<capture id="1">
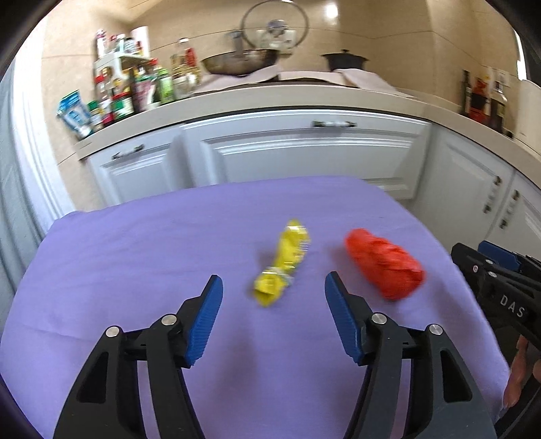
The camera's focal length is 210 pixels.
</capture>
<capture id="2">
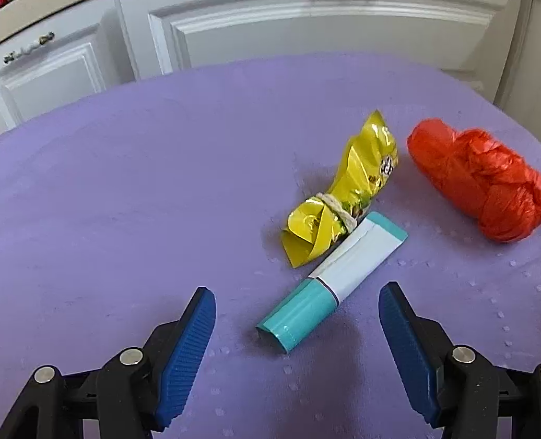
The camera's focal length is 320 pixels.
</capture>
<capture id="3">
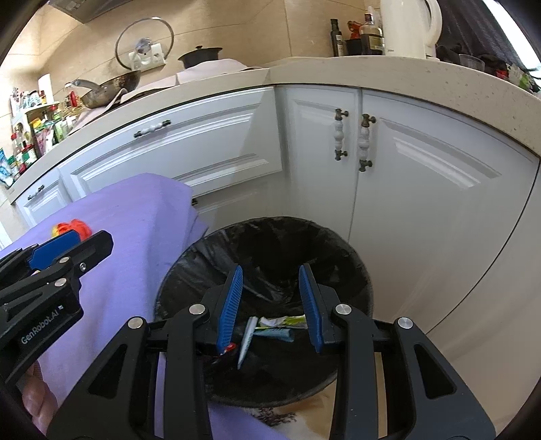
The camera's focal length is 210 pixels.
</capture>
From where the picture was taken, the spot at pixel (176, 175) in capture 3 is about 60.4 cm away.
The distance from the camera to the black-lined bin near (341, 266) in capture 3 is 26.4 cm.
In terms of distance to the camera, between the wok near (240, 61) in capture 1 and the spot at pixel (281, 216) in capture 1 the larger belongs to the wok near (240, 61) in capture 1.
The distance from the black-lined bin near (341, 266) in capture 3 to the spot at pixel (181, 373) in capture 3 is 25.1 cm.
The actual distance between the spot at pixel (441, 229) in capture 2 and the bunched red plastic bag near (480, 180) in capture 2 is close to 3.4 cm.
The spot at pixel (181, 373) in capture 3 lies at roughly 4.5 cm from the camera.
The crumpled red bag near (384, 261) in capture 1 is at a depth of 15.9 cm.
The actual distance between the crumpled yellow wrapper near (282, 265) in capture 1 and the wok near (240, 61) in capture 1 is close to 68.5 cm.
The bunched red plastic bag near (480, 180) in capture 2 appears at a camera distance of 13.2 cm.
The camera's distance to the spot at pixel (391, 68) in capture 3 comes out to 20.5 cm.
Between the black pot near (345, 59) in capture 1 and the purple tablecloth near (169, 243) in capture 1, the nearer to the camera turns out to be the purple tablecloth.
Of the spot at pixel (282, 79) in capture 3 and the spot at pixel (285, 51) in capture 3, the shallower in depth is the spot at pixel (282, 79) in capture 3.
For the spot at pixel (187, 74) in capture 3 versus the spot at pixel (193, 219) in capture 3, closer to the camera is the spot at pixel (193, 219) in capture 3.
